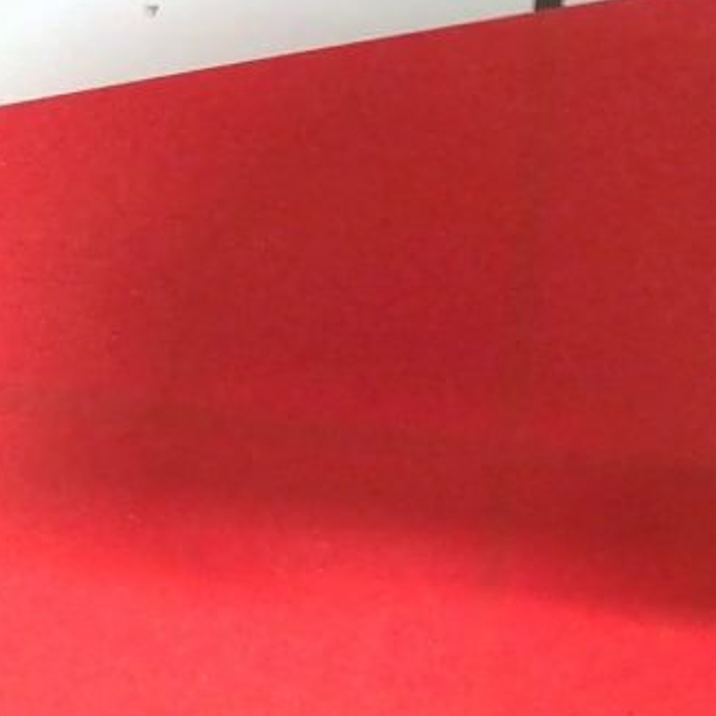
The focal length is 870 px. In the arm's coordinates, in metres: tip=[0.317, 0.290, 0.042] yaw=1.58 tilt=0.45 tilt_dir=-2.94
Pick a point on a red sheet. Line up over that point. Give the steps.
Red sheet: pixel (392, 438)
Where the gripper would land: (413, 584)
Error right in the image ≈ -0.002 m
Error up in the image ≈ 0.022 m
Image right, in the arm's axes = (cos(yaw), sin(yaw)) = (cos(1.58), sin(1.58)) = (-0.009, 1.000)
Image up, in the arm's axes = (-sin(yaw), cos(yaw)) = (-1.000, -0.009)
Move = error right × image right + error up × image up = -0.002 × (-0.009, 1.000) + 0.022 × (-1.000, -0.009) = (-0.022, -0.002) m
Target = tip + move = (0.317, 0.290) + (-0.022, -0.002) = (0.295, 0.288) m
Length of the move = √((-0.022)² + (-0.002)²) = 0.022 m
Already lined up (within 0.02 m)? 0.022 ≥ 0.02, so no
